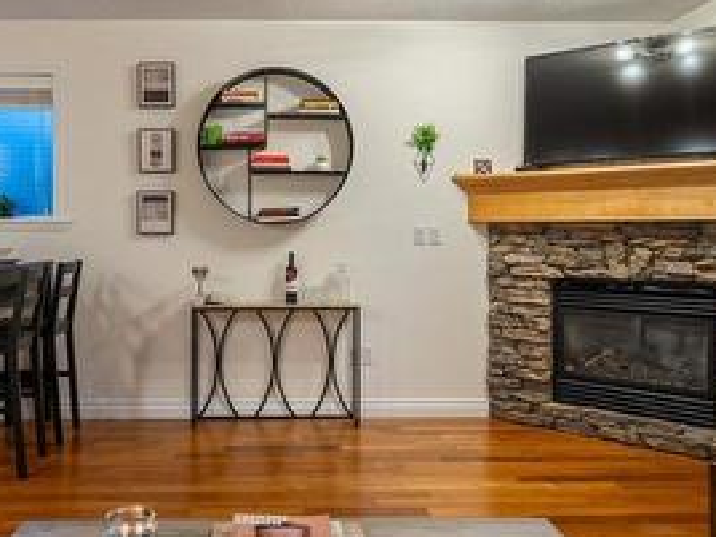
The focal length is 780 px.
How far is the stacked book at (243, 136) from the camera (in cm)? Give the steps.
Edges: (225, 137), (266, 136)
True size ≈ 23.7 cm
Apparent size = √((266 - 225)² + (137 - 136)²) = 41 px
Distance = focal length · true size / apparent size = 780 · 23.7 / 41 = 450.9 cm
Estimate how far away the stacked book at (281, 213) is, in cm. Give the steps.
Edges: (254, 215), (301, 213)
True size ≈ 27.1 cm
Apparent size = √((301 - 254)² + (215 - 213)²) = 47 px
Distance = focal length · true size / apparent size = 780 · 27.1 / 47 = 449.7 cm
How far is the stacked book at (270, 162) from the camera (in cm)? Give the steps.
Edges: (249, 162), (290, 160)
True size ≈ 24.1 cm
Apparent size = √((290 - 249)² + (162 - 160)²) = 41 px
Distance = focal length · true size / apparent size = 780 · 24.1 / 41 = 458.5 cm
